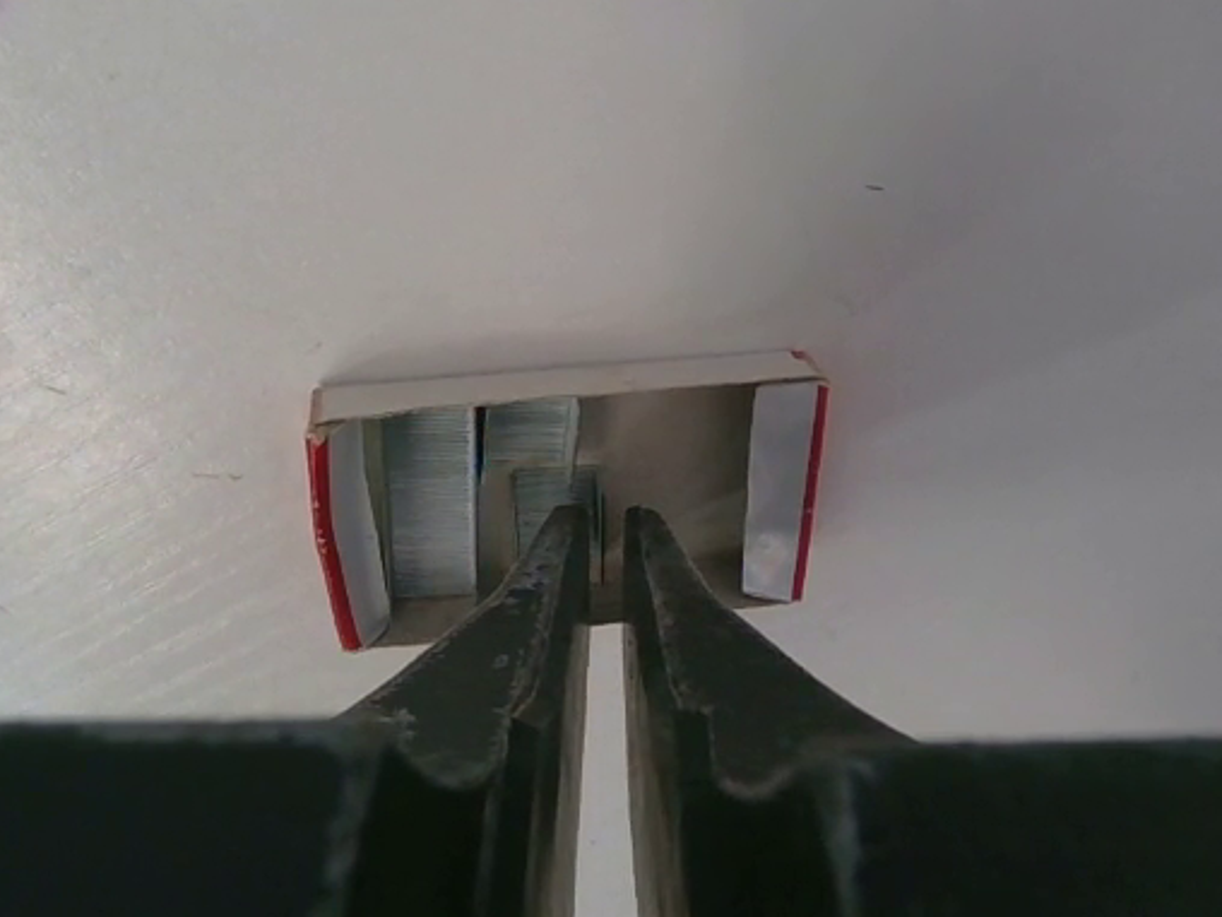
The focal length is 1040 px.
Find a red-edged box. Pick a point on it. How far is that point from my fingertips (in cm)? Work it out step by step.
Where the fingertips would meet: at (602, 526), depth ≈ 14.9 cm
Red-edged box: at (693, 441), depth ≈ 14.5 cm
Forward = object depth − fingertip depth = 14.5 − 14.9 = -0.4 cm
Right of the fingertips ≈ 1.3 cm
Down from the fingertips ≈ -1.2 cm
Total distance = √(forward² + right² + down²) = √((-0.4)² + 1.3² + (-1.2)²) = 1.8 cm
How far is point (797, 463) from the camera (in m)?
0.142
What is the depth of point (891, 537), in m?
0.164
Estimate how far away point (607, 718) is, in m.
0.173
